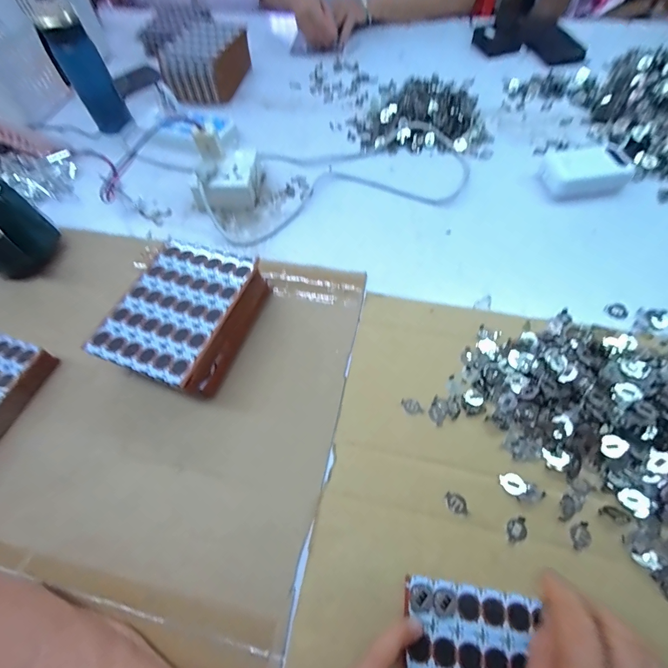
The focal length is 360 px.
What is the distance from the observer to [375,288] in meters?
0.445

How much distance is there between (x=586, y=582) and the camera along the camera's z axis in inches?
10.99

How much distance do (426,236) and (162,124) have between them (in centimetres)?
51.7

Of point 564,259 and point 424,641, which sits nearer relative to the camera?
point 424,641

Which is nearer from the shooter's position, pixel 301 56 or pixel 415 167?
pixel 415 167

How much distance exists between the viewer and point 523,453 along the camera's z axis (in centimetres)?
32.8

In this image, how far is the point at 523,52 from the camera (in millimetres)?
710

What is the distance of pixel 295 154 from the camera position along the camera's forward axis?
0.597 m

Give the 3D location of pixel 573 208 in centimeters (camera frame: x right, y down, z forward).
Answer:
(33.3, -17.5, 49.5)

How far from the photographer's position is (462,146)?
1.876 ft

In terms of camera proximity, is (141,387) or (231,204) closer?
(141,387)

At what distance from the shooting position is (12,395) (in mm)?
358

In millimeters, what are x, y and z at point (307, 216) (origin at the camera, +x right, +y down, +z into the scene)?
(-38, -169, 511)

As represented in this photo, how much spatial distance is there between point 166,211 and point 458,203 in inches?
17.01

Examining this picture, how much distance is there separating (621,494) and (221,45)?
92.5cm

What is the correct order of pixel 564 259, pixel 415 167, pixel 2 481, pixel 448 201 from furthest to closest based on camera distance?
pixel 415 167, pixel 448 201, pixel 564 259, pixel 2 481

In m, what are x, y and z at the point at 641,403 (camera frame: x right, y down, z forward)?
(0.280, 0.063, 0.324)

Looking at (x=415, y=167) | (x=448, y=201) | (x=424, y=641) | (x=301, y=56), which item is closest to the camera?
(x=424, y=641)

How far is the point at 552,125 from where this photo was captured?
592mm

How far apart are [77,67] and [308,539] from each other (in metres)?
0.800

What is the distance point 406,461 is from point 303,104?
0.672 meters

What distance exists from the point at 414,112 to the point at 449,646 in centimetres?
69.5

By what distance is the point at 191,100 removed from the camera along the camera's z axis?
695 mm
